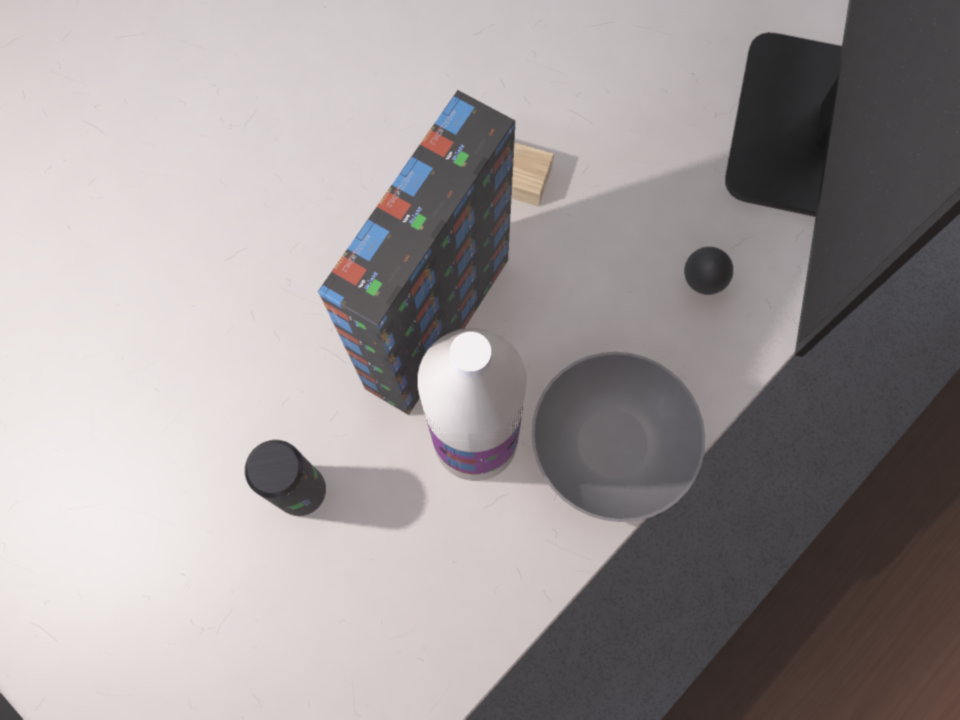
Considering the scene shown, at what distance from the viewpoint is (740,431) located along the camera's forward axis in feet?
5.812

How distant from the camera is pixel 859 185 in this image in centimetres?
82.6

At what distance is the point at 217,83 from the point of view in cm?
112.1

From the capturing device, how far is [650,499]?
0.955m

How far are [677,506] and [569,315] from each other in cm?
80.6

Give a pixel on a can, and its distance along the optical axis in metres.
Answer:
[285,478], 0.854 metres

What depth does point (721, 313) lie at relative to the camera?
103.6 centimetres

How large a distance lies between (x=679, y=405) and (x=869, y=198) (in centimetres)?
28.4

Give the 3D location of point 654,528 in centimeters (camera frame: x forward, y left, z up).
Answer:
(172.3, -31.2, -30.2)

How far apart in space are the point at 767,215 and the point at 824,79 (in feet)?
0.598

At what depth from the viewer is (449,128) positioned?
0.770 metres

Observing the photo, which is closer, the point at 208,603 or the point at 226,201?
the point at 208,603

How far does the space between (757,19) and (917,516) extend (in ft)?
2.189

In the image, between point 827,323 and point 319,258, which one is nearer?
point 827,323

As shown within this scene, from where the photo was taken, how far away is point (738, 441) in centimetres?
176.6

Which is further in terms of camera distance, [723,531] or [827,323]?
[723,531]

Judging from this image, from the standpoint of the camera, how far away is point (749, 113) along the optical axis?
3.585ft

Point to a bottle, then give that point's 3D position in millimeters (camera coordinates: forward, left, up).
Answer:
(473,401), at (737, 5, -32)

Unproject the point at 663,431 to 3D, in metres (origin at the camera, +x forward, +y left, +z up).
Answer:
(0.990, -0.189, -0.073)
